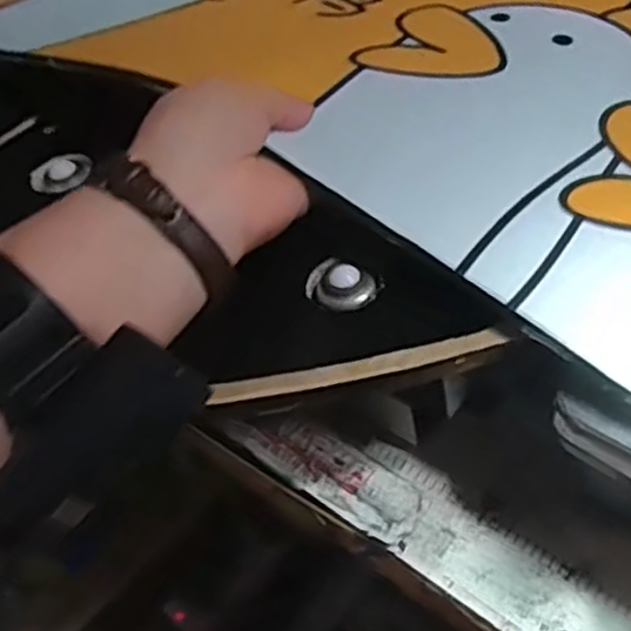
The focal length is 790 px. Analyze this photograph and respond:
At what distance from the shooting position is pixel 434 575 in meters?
0.37

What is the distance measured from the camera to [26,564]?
2.387 ft

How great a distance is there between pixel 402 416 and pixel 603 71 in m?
0.21

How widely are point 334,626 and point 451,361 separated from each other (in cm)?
81.4

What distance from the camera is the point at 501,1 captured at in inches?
18.17

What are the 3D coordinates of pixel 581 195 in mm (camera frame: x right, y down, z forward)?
(118, -53, 341)

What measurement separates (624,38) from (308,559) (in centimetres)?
82.1

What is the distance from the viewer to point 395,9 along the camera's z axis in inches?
18.44

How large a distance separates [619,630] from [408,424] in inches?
5.33

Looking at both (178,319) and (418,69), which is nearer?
(178,319)

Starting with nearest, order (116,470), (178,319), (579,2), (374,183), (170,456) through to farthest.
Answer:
(116,470)
(178,319)
(374,183)
(579,2)
(170,456)

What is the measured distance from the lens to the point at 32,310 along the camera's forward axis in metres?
0.27

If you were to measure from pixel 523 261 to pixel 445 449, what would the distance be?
133mm

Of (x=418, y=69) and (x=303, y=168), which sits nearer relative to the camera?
(x=303, y=168)

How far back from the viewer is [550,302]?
12.02 inches

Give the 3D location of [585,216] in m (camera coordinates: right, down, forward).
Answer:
(0.118, -0.043, 0.334)

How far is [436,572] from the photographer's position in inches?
14.59

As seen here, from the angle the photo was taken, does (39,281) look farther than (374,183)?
No

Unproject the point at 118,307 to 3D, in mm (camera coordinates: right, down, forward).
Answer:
(-65, -3, 280)

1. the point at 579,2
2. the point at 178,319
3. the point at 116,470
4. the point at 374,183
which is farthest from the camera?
the point at 579,2

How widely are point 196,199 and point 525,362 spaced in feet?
0.66

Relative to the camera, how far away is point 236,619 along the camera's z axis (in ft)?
3.46

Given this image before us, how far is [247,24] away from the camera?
47.4 cm
